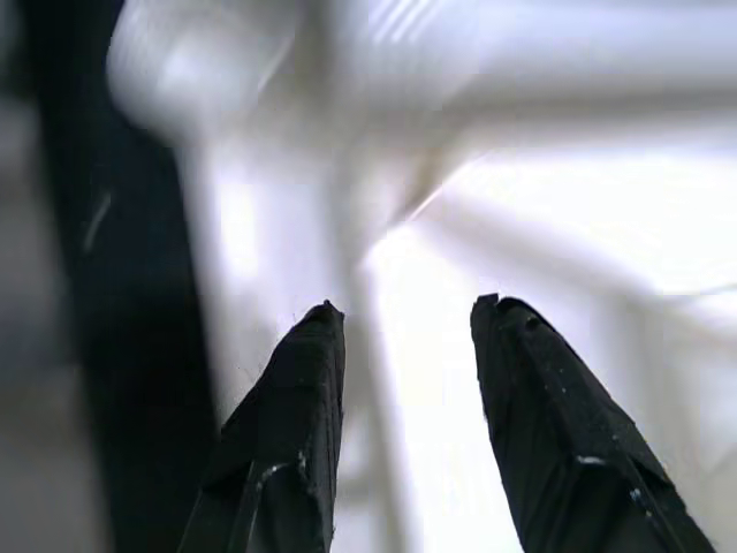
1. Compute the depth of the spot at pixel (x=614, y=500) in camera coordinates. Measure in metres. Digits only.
0.060
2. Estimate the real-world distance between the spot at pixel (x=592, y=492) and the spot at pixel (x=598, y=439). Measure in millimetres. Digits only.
7
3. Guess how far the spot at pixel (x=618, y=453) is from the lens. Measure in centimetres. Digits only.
6.0
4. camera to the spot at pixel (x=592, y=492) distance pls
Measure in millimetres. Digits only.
61
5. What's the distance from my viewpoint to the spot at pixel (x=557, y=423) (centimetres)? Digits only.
6.4
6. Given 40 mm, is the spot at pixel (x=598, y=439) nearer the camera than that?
No.
